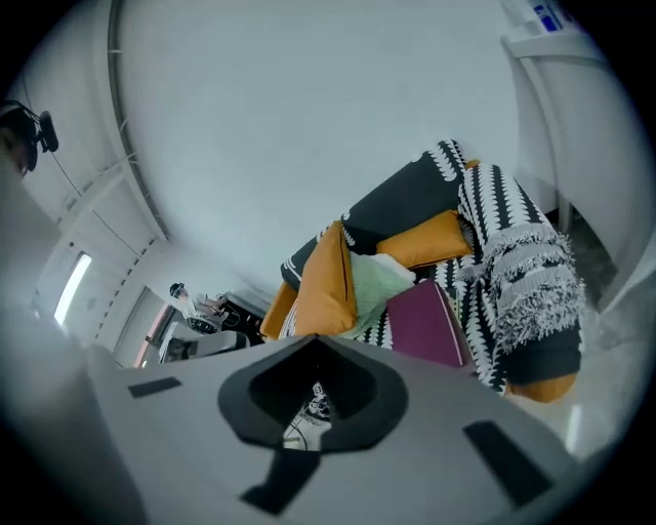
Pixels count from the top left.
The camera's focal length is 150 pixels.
- estimated 3D distance, the spot at pixel (198, 199) to the spot at pixel (422, 257): 65.2 in
- the spot at pixel (302, 188)–the spot at pixel (329, 119) distance: 13.9 in
- measured depth of the spot at pixel (222, 280): 104.2 in
- closer to camera (the spot at pixel (422, 257) vs the spot at pixel (283, 143)): the spot at pixel (422, 257)
- the spot at pixel (276, 208) or the spot at pixel (329, 119) in front: the spot at pixel (329, 119)
- more remote of the spot at pixel (198, 199) and the spot at pixel (302, 188): the spot at pixel (198, 199)
